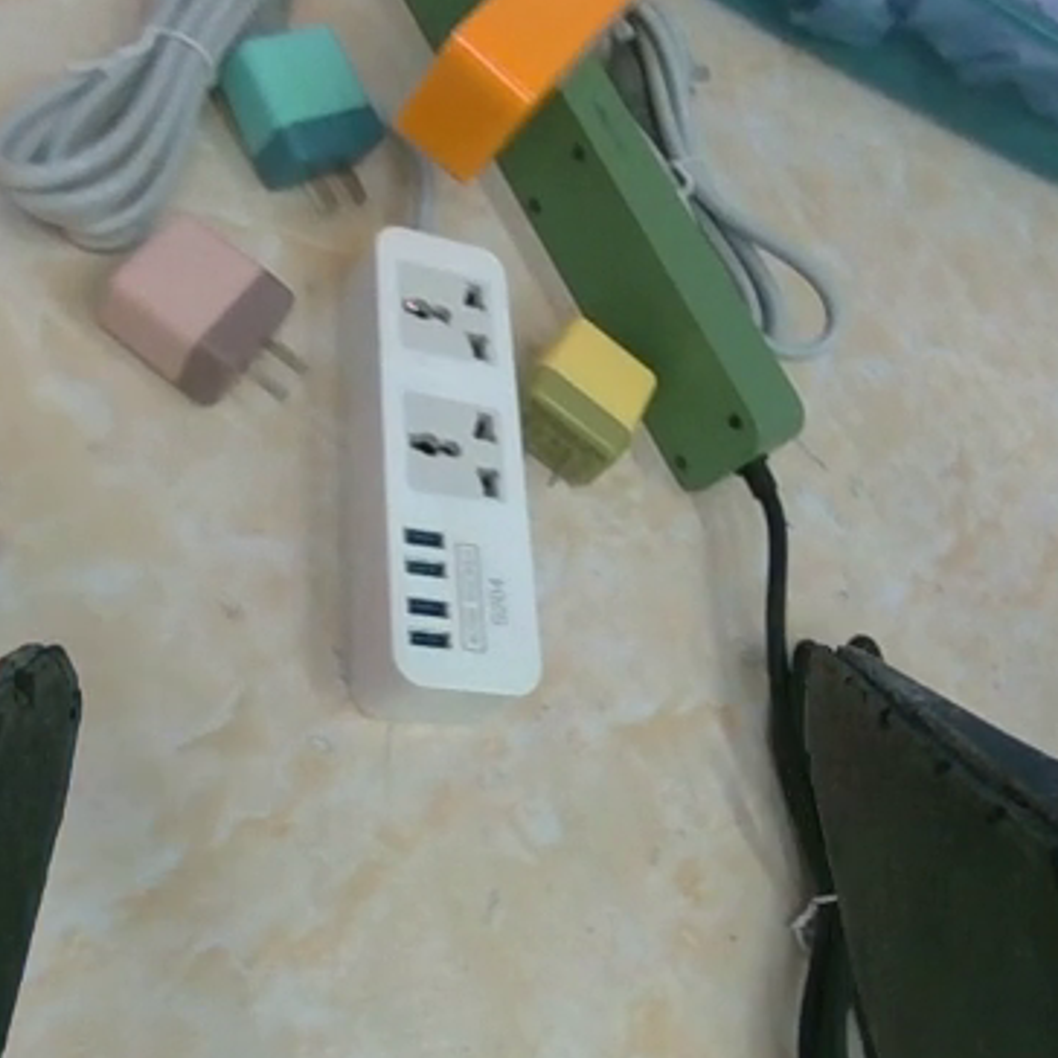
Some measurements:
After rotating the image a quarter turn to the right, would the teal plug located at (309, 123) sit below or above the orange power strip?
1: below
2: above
2
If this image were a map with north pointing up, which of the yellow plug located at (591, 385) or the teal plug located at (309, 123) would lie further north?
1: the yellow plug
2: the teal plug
2
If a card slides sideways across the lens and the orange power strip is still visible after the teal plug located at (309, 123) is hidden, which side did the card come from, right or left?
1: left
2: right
1
